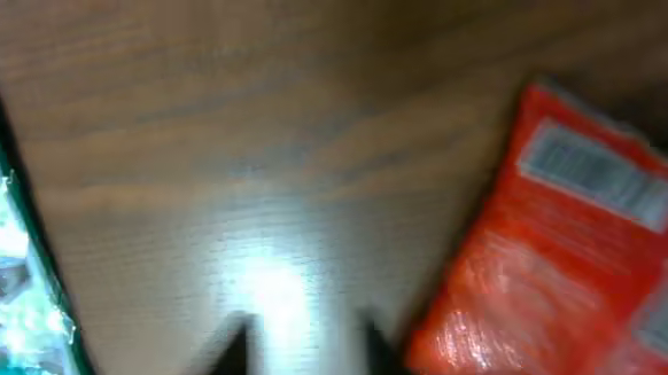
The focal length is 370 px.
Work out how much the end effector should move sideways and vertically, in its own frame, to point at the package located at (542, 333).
right by 4.5 inches and down by 2.1 inches
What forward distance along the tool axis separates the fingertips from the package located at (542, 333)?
approximately 2.4 inches
